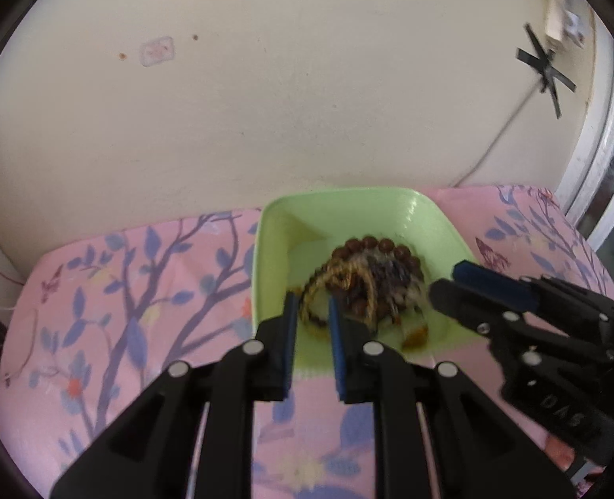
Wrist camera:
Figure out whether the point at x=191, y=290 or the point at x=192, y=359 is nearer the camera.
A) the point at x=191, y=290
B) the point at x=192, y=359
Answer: B)
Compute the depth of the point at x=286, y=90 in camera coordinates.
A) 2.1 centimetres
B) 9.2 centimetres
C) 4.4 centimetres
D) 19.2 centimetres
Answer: D)
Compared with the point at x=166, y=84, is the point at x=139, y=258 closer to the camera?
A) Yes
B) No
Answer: B)
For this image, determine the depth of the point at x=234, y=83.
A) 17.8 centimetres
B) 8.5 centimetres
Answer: A)
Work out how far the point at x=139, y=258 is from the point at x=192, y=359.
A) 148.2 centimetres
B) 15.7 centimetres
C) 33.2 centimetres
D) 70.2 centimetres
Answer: B)
